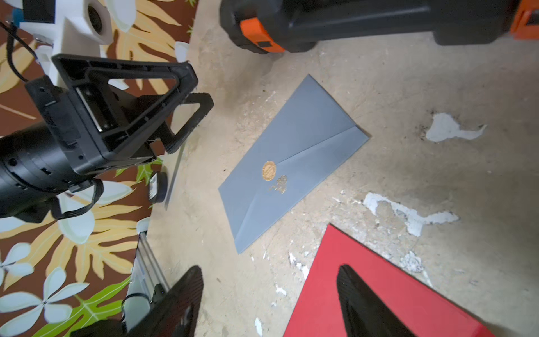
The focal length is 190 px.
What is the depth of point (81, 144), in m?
0.12
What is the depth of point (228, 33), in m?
0.26
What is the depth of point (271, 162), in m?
0.25
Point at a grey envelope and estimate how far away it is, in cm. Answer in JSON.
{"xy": [311, 137], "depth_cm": 21.5}
